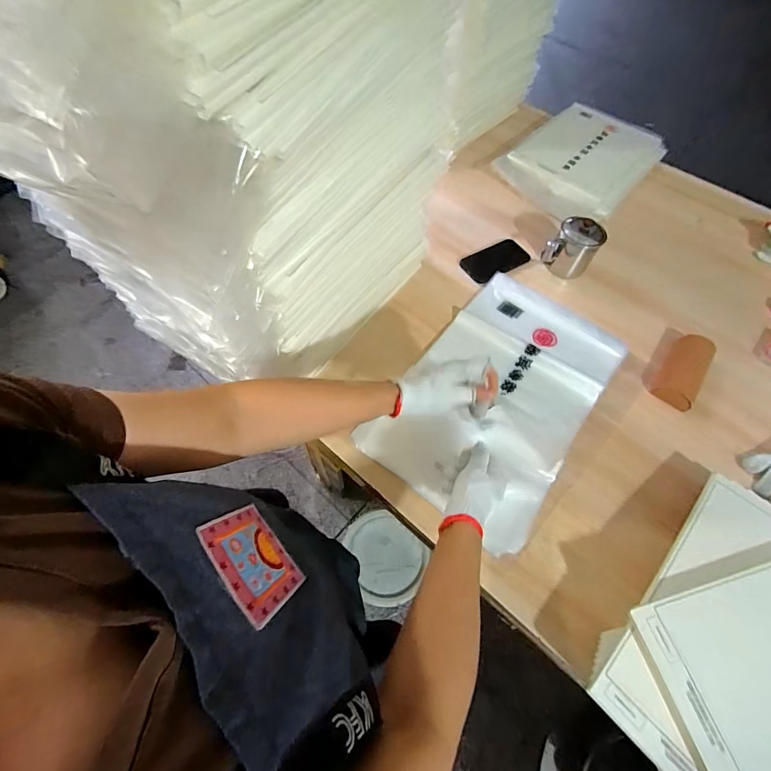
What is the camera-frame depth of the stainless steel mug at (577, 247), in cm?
79.9
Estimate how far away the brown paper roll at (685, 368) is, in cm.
69.7
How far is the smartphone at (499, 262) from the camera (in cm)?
84.2
